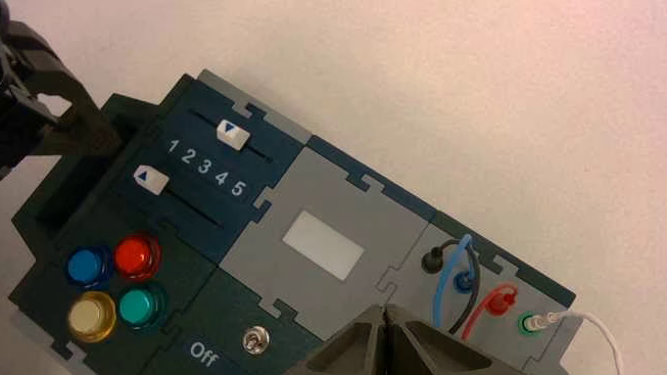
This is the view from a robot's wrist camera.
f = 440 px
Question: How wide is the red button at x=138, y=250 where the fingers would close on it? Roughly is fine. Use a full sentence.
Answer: To fit around the red button at x=138, y=250, the fingers should spread 1 in.

